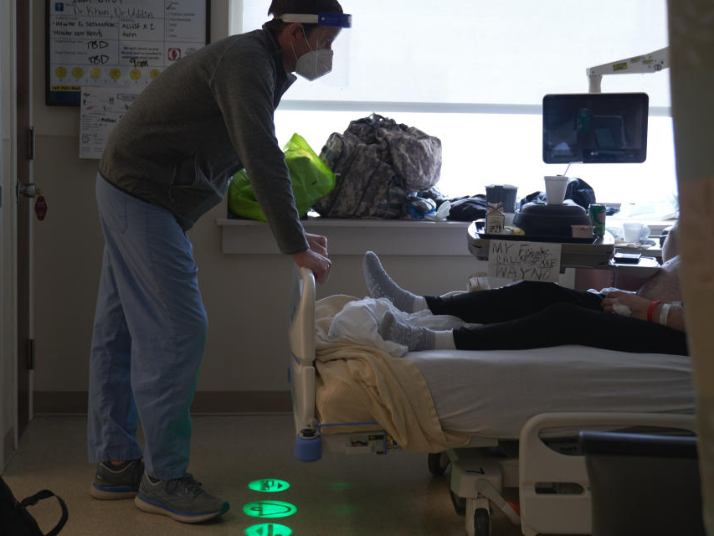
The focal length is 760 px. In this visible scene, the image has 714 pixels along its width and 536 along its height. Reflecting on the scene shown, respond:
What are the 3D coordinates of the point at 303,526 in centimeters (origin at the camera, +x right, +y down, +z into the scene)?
(-16, 76, 225)

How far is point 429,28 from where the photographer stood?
3.41m

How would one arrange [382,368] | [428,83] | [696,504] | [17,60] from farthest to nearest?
[428,83]
[17,60]
[382,368]
[696,504]

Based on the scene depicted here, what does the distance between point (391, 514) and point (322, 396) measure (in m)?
0.59

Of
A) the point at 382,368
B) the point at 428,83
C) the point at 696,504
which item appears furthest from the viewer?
the point at 428,83

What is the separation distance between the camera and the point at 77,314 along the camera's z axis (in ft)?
10.8

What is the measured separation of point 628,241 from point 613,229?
0.87 ft

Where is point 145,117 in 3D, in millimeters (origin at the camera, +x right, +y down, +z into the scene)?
(-604, -429, 2188)

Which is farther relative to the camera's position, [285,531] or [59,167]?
[59,167]

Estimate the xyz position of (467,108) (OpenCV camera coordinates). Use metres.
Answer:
(0.51, -0.74, 3.52)

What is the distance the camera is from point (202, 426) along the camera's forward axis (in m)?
3.20

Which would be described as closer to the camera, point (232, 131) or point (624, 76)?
point (232, 131)

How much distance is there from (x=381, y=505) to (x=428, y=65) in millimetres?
1966

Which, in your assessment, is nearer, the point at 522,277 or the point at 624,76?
the point at 522,277

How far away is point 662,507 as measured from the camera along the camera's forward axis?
42.0 inches

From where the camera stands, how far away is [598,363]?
6.77 feet

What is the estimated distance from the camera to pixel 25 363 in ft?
10.3

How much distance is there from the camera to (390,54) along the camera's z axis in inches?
134

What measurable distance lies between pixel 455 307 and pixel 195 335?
34.7 inches

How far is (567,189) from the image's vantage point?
10.3 feet

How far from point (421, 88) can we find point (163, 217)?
1645mm

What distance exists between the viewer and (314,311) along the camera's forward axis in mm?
2004

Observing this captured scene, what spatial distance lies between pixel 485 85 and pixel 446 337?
5.44ft
